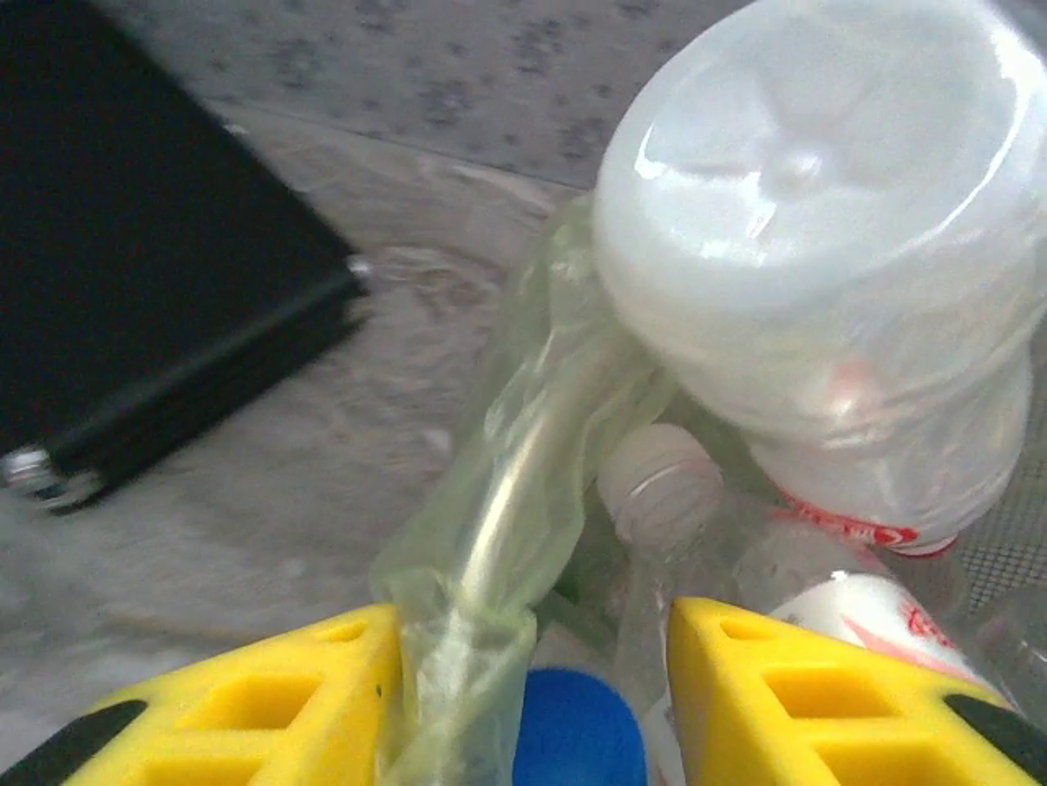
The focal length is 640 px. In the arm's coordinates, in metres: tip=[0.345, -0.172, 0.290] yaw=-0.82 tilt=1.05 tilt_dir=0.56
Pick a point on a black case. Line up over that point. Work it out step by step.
Black case: at (172, 279)
Where the gripper would land: (371, 752)
Gap right in the picture ≈ -0.139 m
Gap up in the picture ≈ 0.212 m
Picture right, in the arm's axes = (cos(yaw), sin(yaw)) = (cos(-0.82), sin(-0.82)) = (0.682, -0.731)
Picture up, in the arm's axes = (-sin(yaw), cos(yaw)) = (0.731, 0.682)
Move = gap right · picture right + gap up · picture up = -0.139 · (0.682, -0.731) + 0.212 · (0.731, 0.682) = (0.060, 0.246) m
New position = tip + move = (0.345, -0.172) + (0.060, 0.246) = (0.405, 0.074) m
Length of the move = √(0.060² + 0.246²) = 0.253 m
Lined up to begin with (within 0.02 m)? 0.253 ≥ 0.02, so no
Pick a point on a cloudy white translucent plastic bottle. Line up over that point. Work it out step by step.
Cloudy white translucent plastic bottle: at (769, 282)
Where the gripper would land: (371, 752)
Gap right in the picture ≈ 0.017 m
Gap up in the picture ≈ 0.036 m
Picture right, in the arm's axes = (cos(yaw), sin(yaw)) = (cos(-0.82), sin(-0.82)) = (0.682, -0.731)
Picture up, in the arm's axes = (-sin(yaw), cos(yaw)) = (0.731, 0.682)
Move = gap right · picture right + gap up · picture up = 0.017 · (0.682, -0.731) + 0.036 · (0.731, 0.682) = (0.038, 0.012) m
New position = tip + move = (0.345, -0.172) + (0.038, 0.012) = (0.383, -0.160) m
Length of the move = √(0.038² + 0.012²) = 0.040 m
Lined up to begin with (within 0.02 m)? 0.040 ≥ 0.02, so no
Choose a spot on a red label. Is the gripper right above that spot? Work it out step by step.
Red label: at (871, 533)
Where the gripper would land: (371, 752)
Gap right in the picture ≈ 0.068 m
Gap up in the picture ≈ 0.024 m
Picture right, in the arm's axes = (cos(yaw), sin(yaw)) = (cos(-0.82), sin(-0.82)) = (0.682, -0.731)
Picture up, in the arm's axes = (-sin(yaw), cos(yaw)) = (0.731, 0.682)
Move = gap right · picture right + gap up · picture up = 0.068 · (0.682, -0.731) + 0.024 · (0.731, 0.682) = (0.064, -0.033) m
New position = tip + move = (0.345, -0.172) + (0.064, -0.033) = (0.409, -0.205) m
Length of the move = √(0.064² + (-0.033)²) = 0.072 m
Lined up (within 0.02 m)? 0.072 ≥ 0.02, so no
